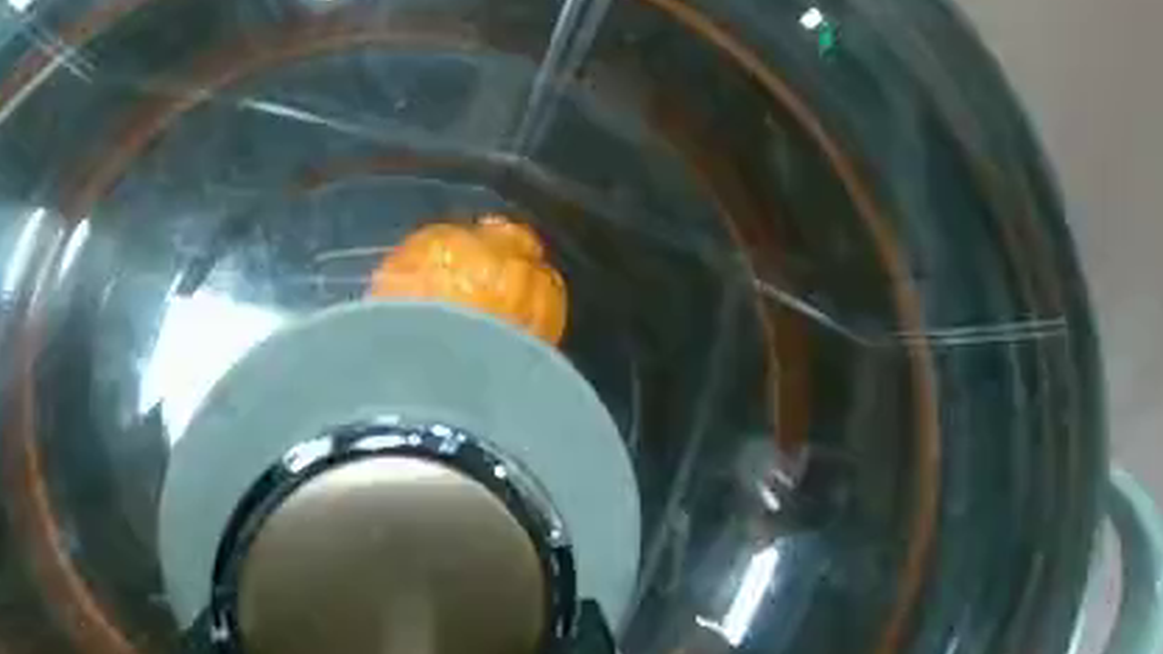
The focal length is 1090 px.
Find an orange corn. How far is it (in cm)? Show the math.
Pixel: (468, 264)
Opposite edges: (396, 246), (567, 290)
Size in the image = sqrt((567 - 396)^2 + (290 - 246)^2) = 177 px
Physical size: about 3.7 cm
Distance from the camera = focal length * physical size / size in the image = 1090 * 3.7 / 177 = 22.8 cm
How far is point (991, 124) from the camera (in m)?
0.188
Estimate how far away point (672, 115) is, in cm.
21.1
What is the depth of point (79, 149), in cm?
20.9
